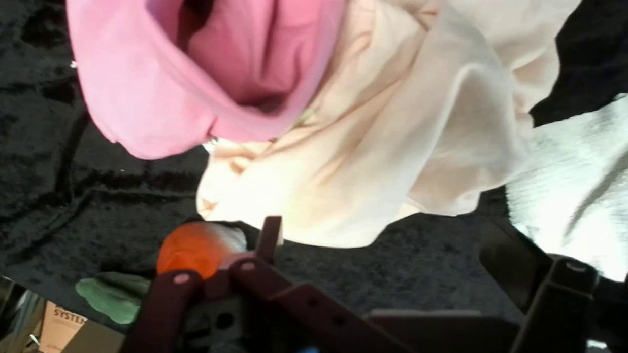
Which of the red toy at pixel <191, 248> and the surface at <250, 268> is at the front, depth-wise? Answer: the surface at <250, 268>
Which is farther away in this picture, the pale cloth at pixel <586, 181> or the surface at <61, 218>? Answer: the surface at <61, 218>
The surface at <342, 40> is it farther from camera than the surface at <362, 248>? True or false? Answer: false
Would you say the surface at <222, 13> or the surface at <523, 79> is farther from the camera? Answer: the surface at <523, 79>
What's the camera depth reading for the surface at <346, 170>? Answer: 218mm
